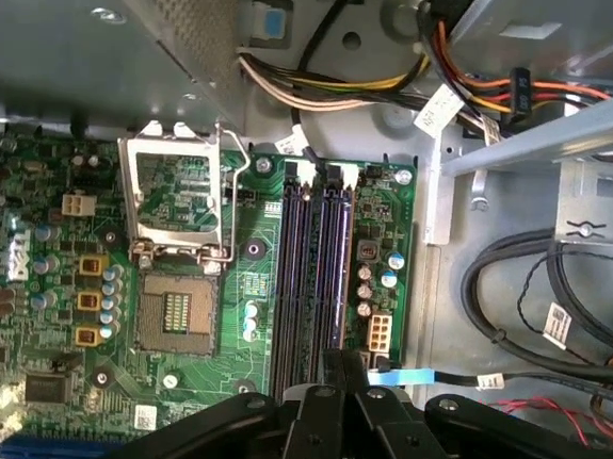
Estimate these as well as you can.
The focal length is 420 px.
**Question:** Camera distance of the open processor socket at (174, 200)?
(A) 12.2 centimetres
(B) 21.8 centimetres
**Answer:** (B)

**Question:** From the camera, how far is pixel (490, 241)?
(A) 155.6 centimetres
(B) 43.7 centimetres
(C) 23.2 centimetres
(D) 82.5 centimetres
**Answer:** (C)

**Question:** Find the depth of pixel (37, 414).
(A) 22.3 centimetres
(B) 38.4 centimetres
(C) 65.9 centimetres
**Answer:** (A)

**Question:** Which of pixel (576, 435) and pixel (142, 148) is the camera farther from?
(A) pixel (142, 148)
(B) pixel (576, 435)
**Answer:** (B)

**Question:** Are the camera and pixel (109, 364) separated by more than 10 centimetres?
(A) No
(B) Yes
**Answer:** (B)

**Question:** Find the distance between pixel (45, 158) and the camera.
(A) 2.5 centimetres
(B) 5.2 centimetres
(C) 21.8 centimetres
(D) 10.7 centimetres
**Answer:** (C)

